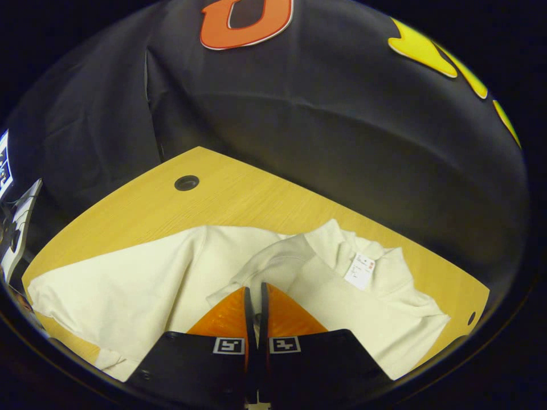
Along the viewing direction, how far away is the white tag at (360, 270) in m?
0.225 m.

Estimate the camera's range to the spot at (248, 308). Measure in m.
Roughly 0.101 m from the viewpoint.

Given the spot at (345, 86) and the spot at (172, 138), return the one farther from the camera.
It would be the spot at (172, 138).

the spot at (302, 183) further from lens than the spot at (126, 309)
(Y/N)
Y

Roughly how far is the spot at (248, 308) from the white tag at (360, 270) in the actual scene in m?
Straight line: 0.190 m.

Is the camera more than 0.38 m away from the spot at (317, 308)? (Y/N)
N

